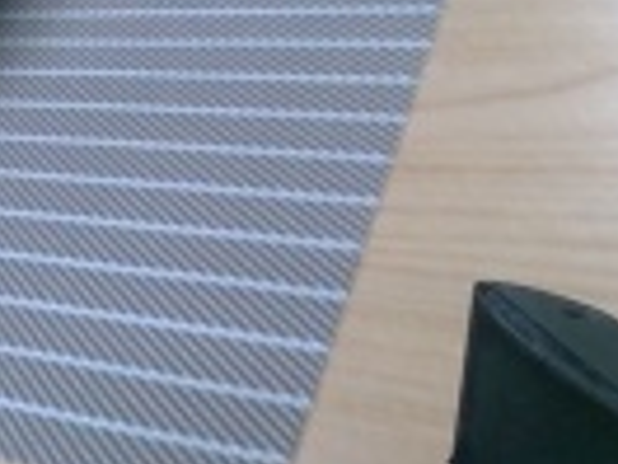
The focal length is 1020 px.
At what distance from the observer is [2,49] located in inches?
11.38

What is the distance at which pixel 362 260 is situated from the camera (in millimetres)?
213

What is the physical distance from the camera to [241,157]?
240 mm

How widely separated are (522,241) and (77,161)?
106 mm

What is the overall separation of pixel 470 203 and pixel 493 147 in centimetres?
1.6

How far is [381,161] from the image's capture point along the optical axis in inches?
9.06

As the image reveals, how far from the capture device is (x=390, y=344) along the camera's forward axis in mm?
198

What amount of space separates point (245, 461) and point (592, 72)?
0.115 metres

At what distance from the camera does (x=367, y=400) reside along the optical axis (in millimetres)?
191

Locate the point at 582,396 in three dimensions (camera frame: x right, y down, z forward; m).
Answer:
(0.021, 0.013, 0.085)

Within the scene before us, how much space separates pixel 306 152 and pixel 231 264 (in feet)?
0.114

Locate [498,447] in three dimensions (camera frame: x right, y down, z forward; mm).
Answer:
(17, 20, 97)

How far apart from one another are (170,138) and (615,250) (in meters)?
0.102

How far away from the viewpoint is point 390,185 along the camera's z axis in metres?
0.226

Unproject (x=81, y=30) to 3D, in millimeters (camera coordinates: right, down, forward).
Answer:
(-64, -57, 286)

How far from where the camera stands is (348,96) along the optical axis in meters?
0.247

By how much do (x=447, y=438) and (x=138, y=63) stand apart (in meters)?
0.137

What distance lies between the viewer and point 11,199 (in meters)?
0.245
